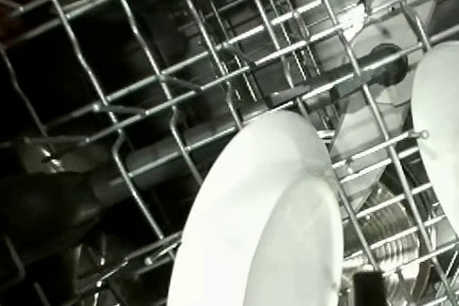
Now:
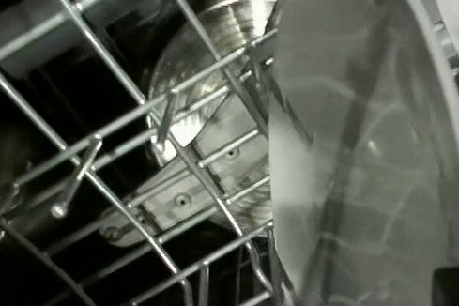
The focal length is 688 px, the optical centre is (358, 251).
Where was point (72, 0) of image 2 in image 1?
[185, 144]
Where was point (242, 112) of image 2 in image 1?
hidden
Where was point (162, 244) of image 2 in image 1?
out of view
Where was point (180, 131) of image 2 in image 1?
[242, 240]
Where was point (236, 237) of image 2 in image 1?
out of view
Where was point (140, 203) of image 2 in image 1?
hidden
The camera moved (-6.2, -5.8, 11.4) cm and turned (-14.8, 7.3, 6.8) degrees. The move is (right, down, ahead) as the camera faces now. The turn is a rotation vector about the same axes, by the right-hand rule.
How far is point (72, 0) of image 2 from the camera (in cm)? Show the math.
Match in image 1: (185, 144)
Lens distortion: small
Corrected for the turn = (185, 144) rotated by (14.8, -7.3, -6.8) degrees = (46, -29)
Shift in y = -29 - 0 = -29 px
Pixels from centre = -29 - 251 = -280 px
Depth = (focal length × move down - pixels from centre × move ahead) / shift = (688 × (-5.8) - (-280) × 11.4) / (-29) = (-3990.4 - (-3192)) / (-29) = -798.4 / (-29) = 27.5 cm
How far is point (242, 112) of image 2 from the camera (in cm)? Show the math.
Match in image 1: hidden, so can't triangulate
Estimated depth ≈ 34.9 cm
